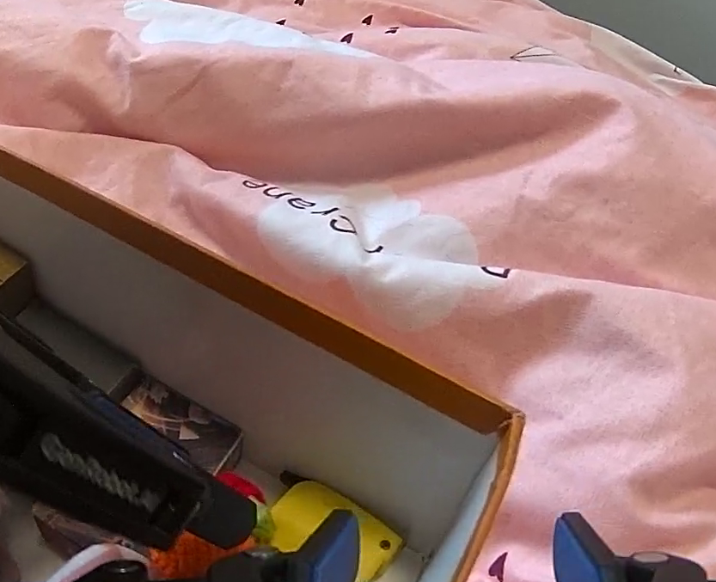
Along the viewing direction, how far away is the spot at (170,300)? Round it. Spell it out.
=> twenty-five centimetres
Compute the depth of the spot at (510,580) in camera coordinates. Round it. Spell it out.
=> twenty-seven centimetres
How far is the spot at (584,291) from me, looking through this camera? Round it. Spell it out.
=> thirty-one centimetres
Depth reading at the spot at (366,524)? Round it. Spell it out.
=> twenty-six centimetres
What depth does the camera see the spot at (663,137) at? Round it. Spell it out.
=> thirty-seven centimetres
